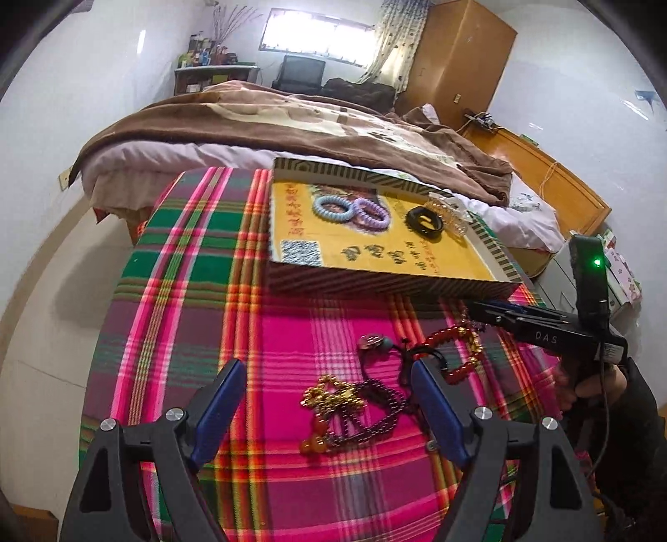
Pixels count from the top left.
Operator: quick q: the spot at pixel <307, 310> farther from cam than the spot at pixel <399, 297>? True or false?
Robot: False.
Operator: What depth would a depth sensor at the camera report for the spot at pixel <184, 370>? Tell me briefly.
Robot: About 14.8 centimeters from the camera.
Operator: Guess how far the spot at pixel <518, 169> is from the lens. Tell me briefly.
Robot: I'd estimate 126.1 centimeters.
